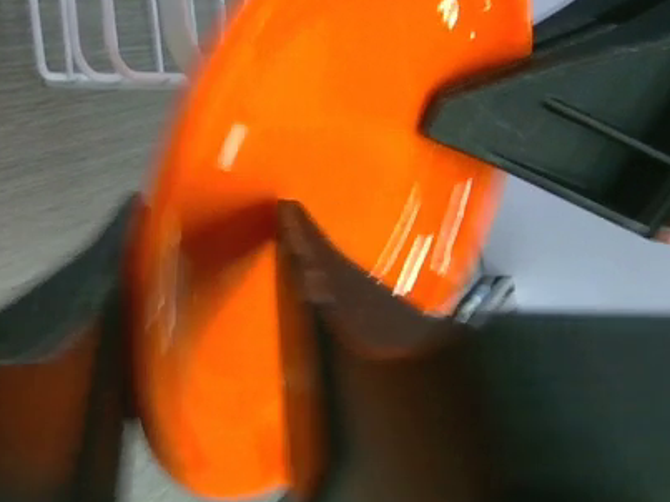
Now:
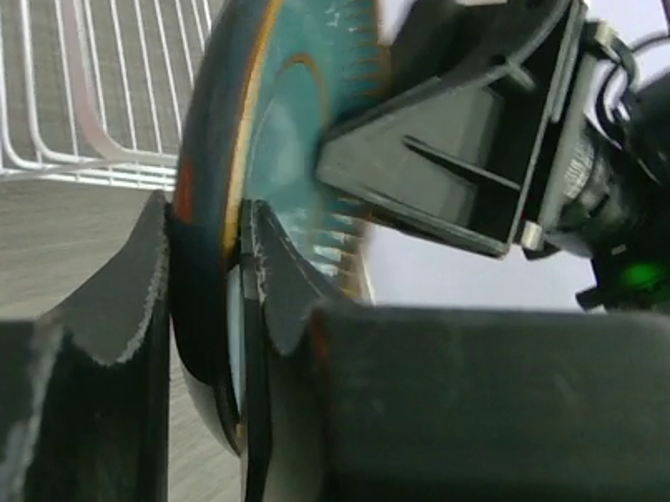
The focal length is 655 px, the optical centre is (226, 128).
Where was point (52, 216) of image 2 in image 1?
[134, 115]
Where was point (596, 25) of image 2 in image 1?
out of view
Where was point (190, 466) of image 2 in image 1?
hidden
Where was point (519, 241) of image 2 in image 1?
moved
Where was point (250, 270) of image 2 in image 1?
on the gripper
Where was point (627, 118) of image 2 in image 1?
out of view
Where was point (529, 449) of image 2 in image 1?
on the gripper
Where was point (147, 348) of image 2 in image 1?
on the gripper
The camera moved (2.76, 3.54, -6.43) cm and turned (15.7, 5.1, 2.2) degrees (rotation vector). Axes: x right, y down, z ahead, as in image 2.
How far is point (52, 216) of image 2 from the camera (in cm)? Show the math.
Same point in image 1: (134, 115)
Lens distortion: small
Corrected for the turn = (134, 115) rotated by (-15.7, -5.1, -2.2) degrees = (72, 305)
Shift in y = 305 - 216 = 89 px
Pixels from centre = 305 - 128 = 177 px
Depth = (focal length * move down - pixels from centre * move ahead) / shift = (655 * 3.54 - 177 * (-6.43)) / 89 = (2318.7 - (-1138.11)) / 89 = 3456.81 / 89 = 38.8 cm
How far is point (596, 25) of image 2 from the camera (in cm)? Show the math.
Same point in image 1: out of view, so can't triangulate
Depth ≈ 23.9 cm
